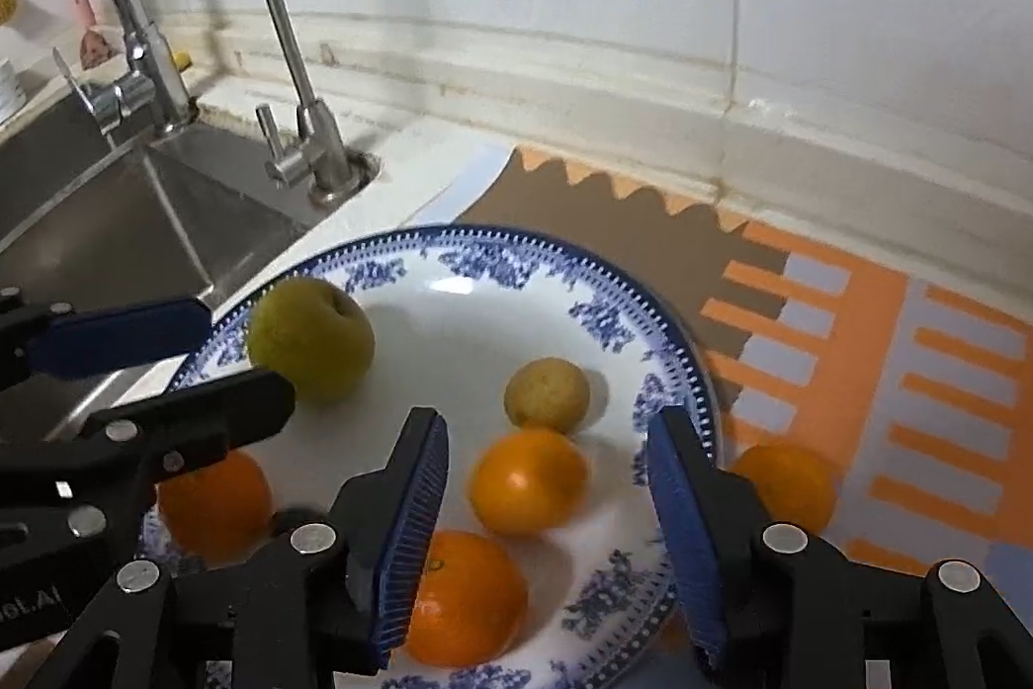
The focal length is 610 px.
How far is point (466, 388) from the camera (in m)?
0.224
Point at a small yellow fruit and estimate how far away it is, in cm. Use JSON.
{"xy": [549, 390], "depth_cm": 19.7}
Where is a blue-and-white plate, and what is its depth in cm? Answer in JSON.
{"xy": [618, 309], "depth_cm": 23.4}
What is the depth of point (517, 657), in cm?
14.3
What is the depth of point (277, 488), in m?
0.196
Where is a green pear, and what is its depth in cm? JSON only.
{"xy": [311, 339], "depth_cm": 20.2}
